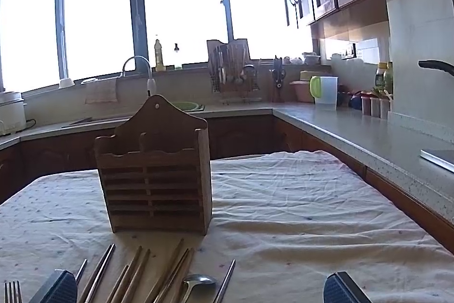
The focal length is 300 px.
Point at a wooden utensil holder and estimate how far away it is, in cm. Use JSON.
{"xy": [153, 165], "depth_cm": 37.4}
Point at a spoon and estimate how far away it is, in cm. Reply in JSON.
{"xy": [193, 281], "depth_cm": 29.2}
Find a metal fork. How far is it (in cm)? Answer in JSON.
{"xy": [11, 287], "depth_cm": 28.8}
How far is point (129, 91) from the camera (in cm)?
191.2
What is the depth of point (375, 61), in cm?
120.4
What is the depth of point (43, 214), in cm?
50.1
